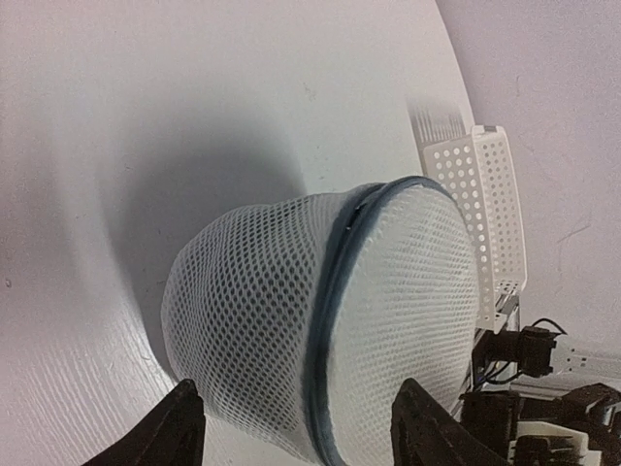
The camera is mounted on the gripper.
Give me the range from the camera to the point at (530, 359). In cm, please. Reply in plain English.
Depth: 46.0cm.
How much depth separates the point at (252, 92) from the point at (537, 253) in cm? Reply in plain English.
35.0cm farther.
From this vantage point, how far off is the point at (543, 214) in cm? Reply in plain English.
Maybe 58.3cm.
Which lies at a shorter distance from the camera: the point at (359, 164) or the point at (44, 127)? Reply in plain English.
The point at (44, 127).
